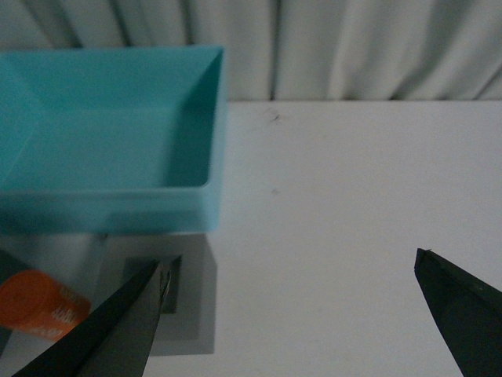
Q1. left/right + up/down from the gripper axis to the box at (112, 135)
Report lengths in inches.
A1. Left by 8.5 in, down by 3.5 in.

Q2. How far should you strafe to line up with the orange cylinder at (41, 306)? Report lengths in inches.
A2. Left by 7.0 in.

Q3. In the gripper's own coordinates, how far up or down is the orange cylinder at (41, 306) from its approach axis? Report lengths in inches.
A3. Down by 5.3 in.

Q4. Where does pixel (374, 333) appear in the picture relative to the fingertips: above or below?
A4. Below.

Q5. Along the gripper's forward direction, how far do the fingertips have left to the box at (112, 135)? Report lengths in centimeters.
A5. 36.7 cm.

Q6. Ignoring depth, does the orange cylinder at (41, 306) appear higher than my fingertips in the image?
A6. No.

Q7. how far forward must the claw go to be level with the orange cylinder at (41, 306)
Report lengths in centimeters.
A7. 9.3 cm.

